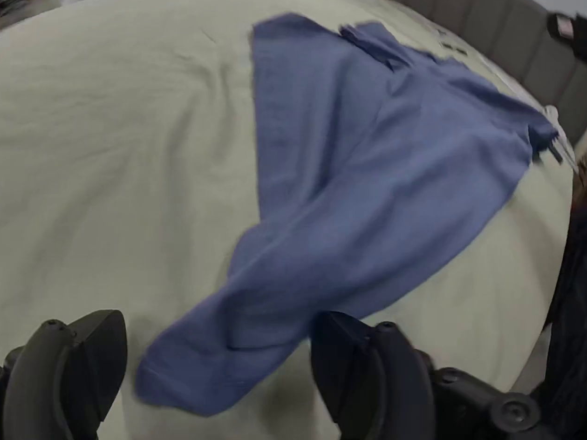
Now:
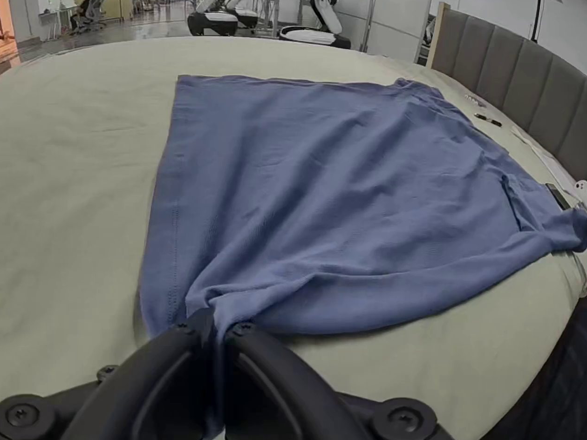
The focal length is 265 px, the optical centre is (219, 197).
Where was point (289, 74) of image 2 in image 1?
[247, 15]
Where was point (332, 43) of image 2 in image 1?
out of view
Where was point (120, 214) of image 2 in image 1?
[105, 221]
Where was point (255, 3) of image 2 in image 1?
out of view
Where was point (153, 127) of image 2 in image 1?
[112, 97]
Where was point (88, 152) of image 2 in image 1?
[42, 146]
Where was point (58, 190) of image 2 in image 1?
[17, 204]
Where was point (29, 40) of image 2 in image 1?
out of view
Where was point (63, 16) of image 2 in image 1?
out of view
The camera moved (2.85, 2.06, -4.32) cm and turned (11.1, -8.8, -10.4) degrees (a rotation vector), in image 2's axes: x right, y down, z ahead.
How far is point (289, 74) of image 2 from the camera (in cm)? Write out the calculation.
In image 1: (247, 15)
Lens distortion: too large to triangulate
Depth by eye ≈ 50.6 cm
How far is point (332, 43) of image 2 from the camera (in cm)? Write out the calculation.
In image 1: out of view, so can't triangulate
Depth by eye ≈ 210.6 cm
